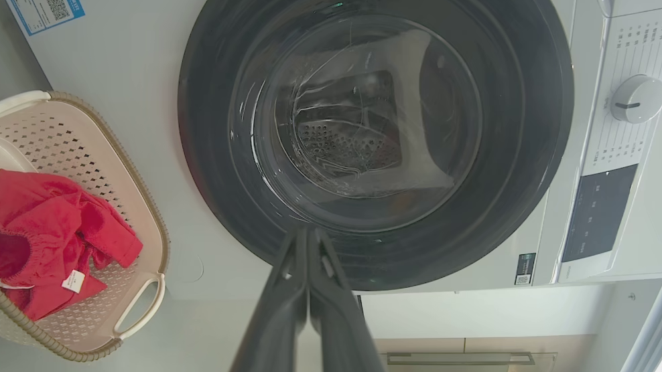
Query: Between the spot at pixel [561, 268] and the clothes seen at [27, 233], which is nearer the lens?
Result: clothes seen at [27, 233]
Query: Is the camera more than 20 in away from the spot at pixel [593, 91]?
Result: no
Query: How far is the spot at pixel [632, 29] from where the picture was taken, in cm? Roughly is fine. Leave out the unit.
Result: 30
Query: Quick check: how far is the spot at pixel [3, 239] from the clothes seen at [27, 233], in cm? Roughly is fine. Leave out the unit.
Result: 2
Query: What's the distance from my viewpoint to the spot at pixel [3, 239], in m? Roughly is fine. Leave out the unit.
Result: 0.27
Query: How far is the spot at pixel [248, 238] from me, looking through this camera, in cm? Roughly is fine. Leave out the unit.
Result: 45
